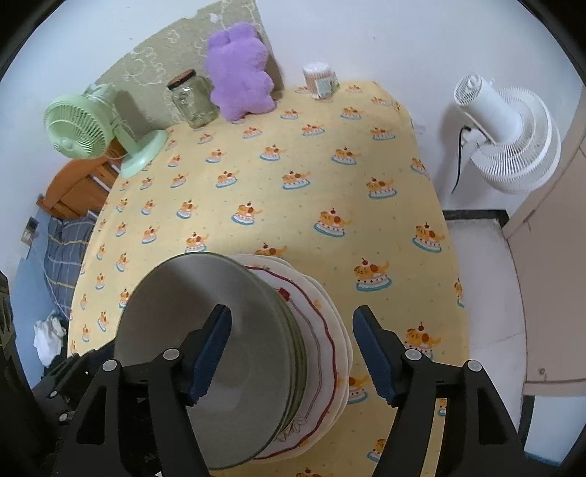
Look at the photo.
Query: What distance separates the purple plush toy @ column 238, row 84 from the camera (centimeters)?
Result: Depth: 34.2 cm.
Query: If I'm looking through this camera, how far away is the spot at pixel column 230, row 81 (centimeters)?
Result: That's 33.8 cm.
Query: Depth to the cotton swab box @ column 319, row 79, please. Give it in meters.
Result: 0.346 m or so.
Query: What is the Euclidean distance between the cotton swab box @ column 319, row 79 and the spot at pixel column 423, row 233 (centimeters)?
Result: About 34.9 cm, straight-line.
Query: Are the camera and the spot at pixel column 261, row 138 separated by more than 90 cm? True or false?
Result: False.
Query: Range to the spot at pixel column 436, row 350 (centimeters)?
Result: The depth is 17.6 cm.
